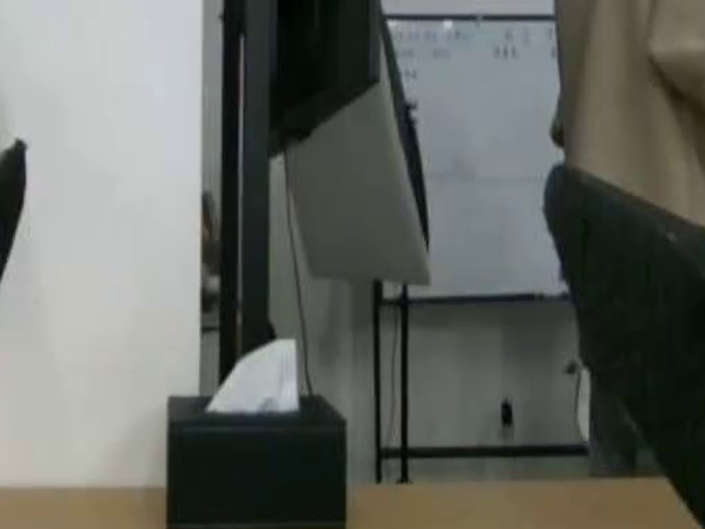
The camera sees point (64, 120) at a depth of 33 inches.
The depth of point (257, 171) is 40 inches.
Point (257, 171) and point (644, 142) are 32 inches apart.
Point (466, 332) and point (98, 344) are 106 inches apart.
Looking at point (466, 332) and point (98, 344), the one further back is point (466, 332).
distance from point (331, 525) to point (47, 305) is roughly 16 inches
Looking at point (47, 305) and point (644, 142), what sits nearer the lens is point (47, 305).
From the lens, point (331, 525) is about 30 inches away.
